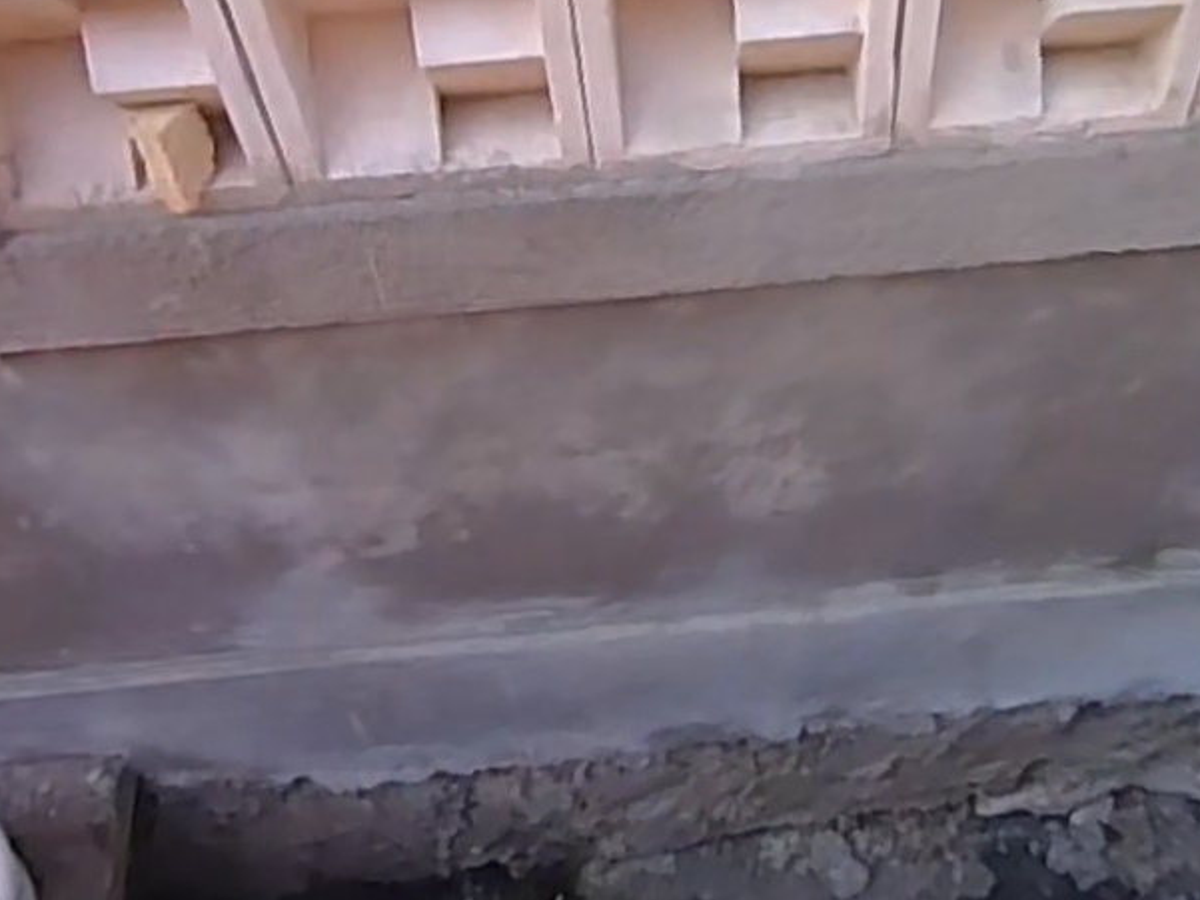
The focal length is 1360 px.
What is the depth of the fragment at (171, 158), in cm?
88.7
